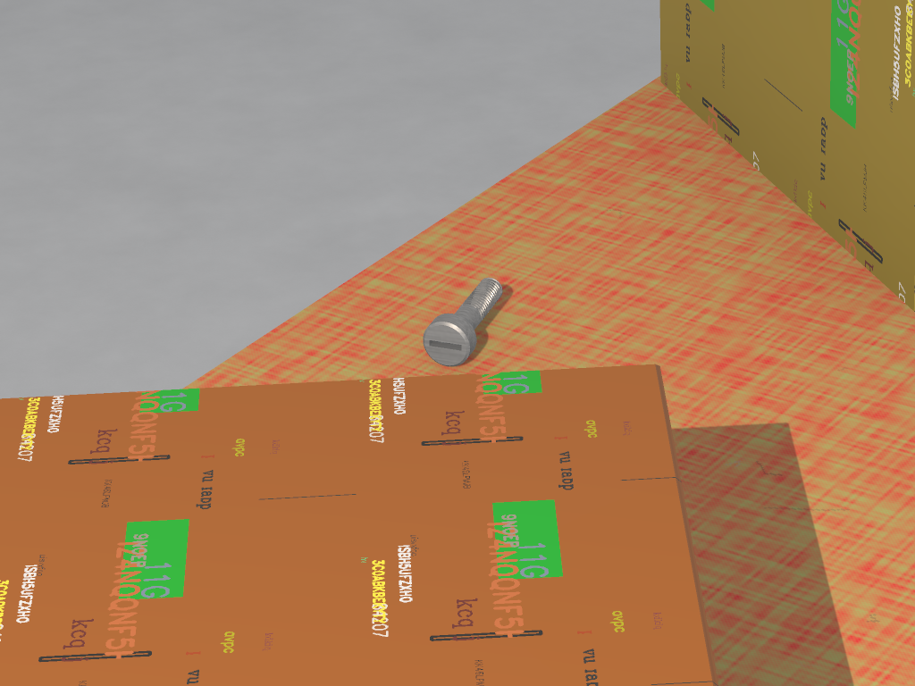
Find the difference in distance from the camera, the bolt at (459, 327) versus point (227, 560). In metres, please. Approximately 0.165 meters
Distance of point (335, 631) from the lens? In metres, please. Approximately 0.416 meters
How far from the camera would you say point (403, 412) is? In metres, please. Approximately 0.467 meters
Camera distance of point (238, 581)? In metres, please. Approximately 0.428 meters
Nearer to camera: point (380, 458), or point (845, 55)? Point (380, 458)
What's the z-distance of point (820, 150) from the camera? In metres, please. Approximately 0.638 meters
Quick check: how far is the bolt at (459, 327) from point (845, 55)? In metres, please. Approximately 0.093 meters
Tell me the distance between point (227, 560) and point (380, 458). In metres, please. Approximately 0.033 meters
